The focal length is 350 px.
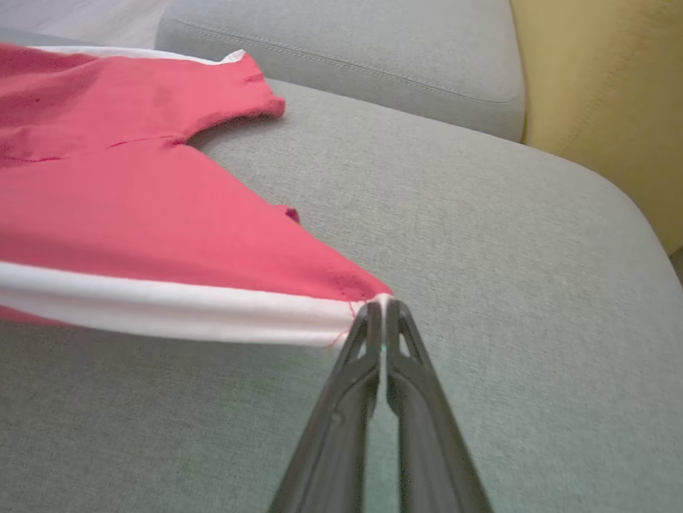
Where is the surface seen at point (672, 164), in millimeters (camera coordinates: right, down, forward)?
(431, -123, 415)

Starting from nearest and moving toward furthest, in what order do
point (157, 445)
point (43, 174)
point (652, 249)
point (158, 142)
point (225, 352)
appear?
1. point (157, 445)
2. point (225, 352)
3. point (43, 174)
4. point (158, 142)
5. point (652, 249)

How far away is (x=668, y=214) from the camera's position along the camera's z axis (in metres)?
0.467

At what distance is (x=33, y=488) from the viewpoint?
147mm

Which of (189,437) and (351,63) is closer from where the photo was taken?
(189,437)

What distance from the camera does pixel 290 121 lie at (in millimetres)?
317

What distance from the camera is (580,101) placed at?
1.409 feet

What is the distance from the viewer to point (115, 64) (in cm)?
30.8

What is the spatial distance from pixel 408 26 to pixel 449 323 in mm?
492

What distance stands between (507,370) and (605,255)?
16.1 centimetres

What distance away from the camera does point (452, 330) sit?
0.675 feet

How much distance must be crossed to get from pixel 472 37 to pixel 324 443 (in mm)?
650

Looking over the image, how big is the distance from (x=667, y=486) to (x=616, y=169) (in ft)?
1.365

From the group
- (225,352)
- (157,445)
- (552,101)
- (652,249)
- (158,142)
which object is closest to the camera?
(157,445)

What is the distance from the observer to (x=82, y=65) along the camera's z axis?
0.969 ft

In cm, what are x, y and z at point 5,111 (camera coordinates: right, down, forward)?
(-22.3, -9.6, 25.3)

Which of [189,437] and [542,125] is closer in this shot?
[189,437]

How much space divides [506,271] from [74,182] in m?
0.272

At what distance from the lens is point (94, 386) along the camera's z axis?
17.0 centimetres

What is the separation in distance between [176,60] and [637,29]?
0.469 m

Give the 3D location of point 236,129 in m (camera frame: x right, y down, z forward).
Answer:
(-0.082, -0.100, 0.297)

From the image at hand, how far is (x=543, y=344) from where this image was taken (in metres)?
0.209

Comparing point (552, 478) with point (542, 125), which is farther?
point (542, 125)
